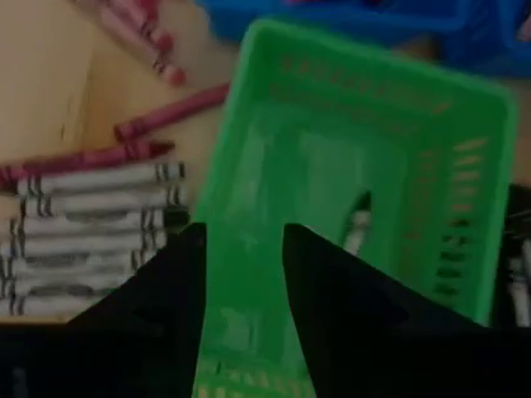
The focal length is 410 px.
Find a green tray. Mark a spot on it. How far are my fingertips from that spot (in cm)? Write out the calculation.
Where the fingertips would meet: pixel (249, 244), depth ≈ 11.0 cm
Green tray: pixel (360, 158), depth ≈ 20.8 cm
Ahead = object depth − fingertip depth = 20.8 − 11.0 = 9.8 cm
Right of the fingertips ≈ 6.5 cm
Down from the fingertips ≈ -2.6 cm
Straight-line distance = √(ahead² + right² + down²) = √(9.8² + 6.5² + (-2.6)²) = 12.0 cm
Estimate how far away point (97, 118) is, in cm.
20.6
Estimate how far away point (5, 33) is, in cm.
21.0
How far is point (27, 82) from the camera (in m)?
0.207
